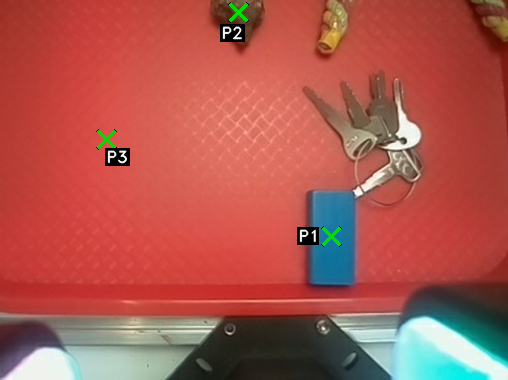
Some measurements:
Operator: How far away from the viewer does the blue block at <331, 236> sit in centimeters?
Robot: Relative to the camera, the blue block at <331, 236> sits at a depth of 28.1cm.
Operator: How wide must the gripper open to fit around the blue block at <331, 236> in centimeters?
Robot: The real-world width of the blue block at <331, 236> is close to 3.2cm.
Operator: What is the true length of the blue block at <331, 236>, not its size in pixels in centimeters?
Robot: The longest measurement of the blue block at <331, 236> is around 6.2cm.
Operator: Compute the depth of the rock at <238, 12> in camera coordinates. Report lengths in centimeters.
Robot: From where the picture was taken, the rock at <238, 12> is about 27.5cm away.
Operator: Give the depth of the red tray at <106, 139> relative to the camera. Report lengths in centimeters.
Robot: The z-distance from the camera to the red tray at <106, 139> is 29.8cm.
